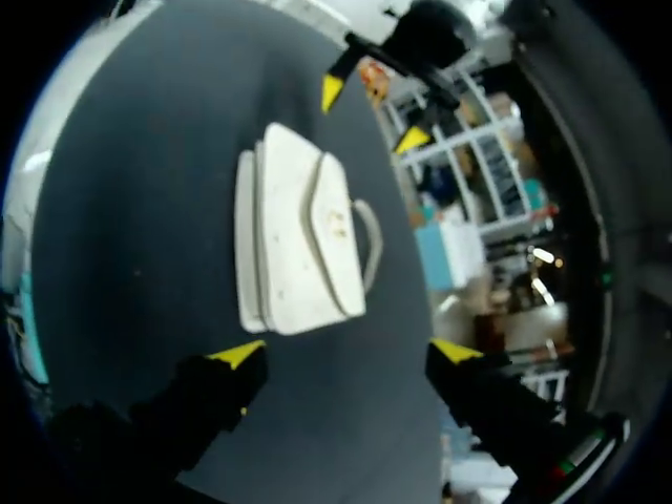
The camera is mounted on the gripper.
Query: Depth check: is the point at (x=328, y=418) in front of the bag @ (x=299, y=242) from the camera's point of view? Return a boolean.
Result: false
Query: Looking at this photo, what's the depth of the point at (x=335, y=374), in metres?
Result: 0.261 m
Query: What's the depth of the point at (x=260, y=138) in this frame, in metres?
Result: 0.246 m
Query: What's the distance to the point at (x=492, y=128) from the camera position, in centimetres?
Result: 192.4 cm
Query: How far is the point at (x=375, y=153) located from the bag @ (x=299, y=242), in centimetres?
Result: 39.6 cm
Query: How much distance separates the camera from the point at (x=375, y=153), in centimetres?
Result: 49.2 cm
